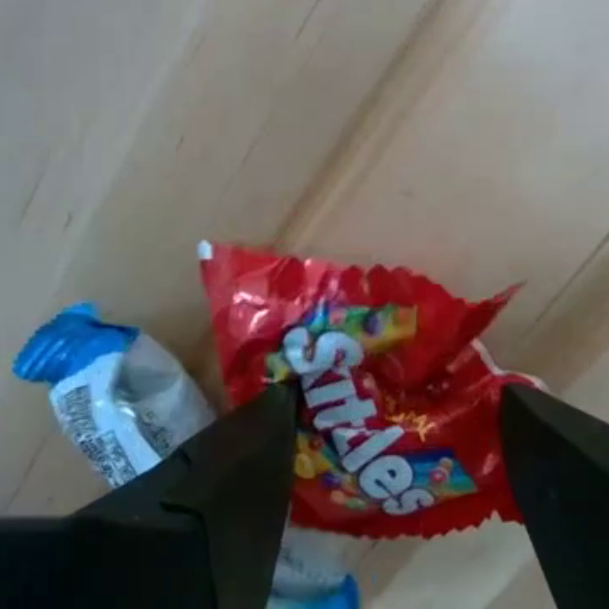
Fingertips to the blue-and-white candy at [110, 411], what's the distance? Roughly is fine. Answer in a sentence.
It measures 6 cm.
